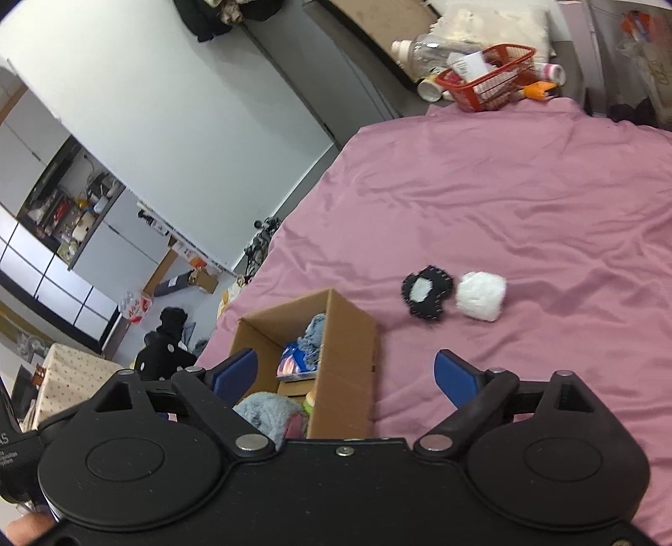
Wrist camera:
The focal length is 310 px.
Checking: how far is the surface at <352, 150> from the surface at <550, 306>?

0.51 m

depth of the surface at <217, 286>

1.60 m

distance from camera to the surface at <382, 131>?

0.60 m

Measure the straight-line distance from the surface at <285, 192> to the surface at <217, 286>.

0.62 m

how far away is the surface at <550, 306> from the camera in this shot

0.24 m

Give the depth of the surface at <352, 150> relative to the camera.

0.63 m

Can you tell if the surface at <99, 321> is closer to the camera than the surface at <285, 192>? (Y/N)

N

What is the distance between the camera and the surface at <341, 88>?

1.25 m

